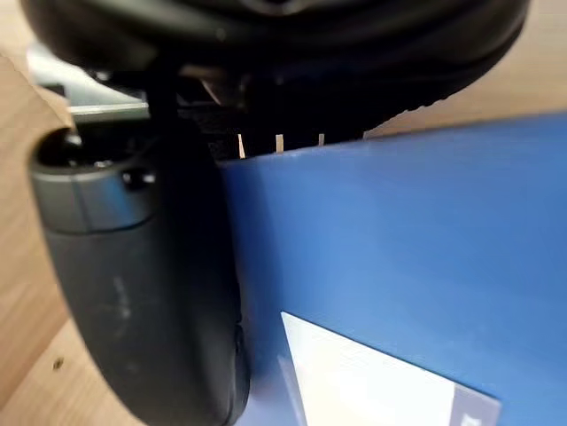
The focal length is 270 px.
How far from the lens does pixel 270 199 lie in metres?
0.069

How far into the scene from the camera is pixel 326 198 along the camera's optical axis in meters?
0.064

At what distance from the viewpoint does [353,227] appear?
6.3 centimetres

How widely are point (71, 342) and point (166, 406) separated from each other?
0.366m

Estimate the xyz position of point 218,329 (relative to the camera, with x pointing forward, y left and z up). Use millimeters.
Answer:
(70, 18, -30)

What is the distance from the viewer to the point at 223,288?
70 millimetres

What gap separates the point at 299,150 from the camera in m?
0.069

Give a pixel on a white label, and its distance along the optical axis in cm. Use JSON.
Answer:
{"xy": [373, 381], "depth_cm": 7.4}

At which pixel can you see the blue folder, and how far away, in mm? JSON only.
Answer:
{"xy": [400, 248], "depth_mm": 58}

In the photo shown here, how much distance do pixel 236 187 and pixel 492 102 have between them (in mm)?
123

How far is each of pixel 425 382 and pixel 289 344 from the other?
39 mm

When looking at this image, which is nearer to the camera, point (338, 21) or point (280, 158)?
point (338, 21)

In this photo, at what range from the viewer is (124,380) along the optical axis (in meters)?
0.063

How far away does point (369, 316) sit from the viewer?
0.228 ft

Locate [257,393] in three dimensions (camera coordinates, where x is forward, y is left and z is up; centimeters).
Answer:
(10.1, 1.2, -6.7)

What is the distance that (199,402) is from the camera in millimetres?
70

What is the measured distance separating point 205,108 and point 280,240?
0.037m

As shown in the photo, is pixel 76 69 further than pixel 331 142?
No
